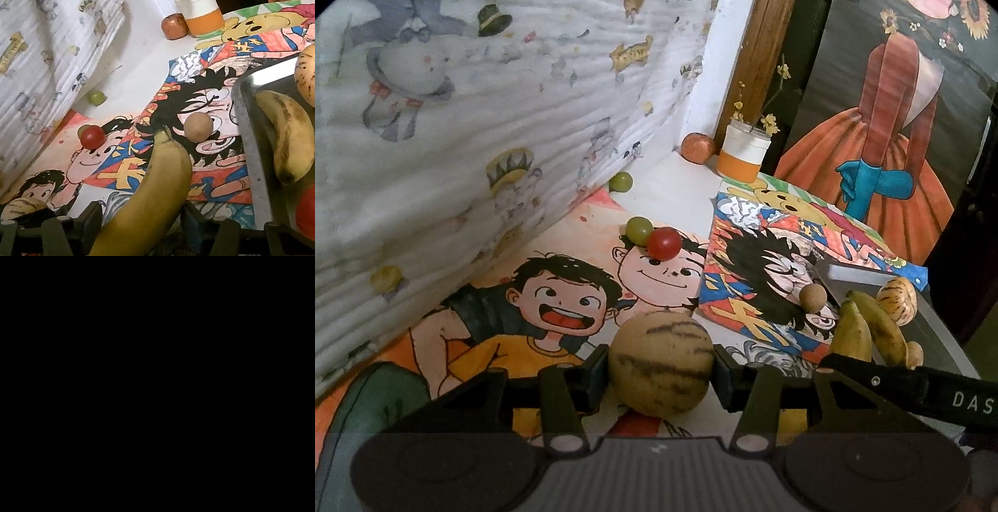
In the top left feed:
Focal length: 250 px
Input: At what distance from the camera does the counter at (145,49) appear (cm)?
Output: 55.3
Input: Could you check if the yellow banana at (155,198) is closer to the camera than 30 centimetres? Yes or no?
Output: yes
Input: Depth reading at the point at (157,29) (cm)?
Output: 59.1
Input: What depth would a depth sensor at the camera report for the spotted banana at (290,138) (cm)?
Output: 14.7
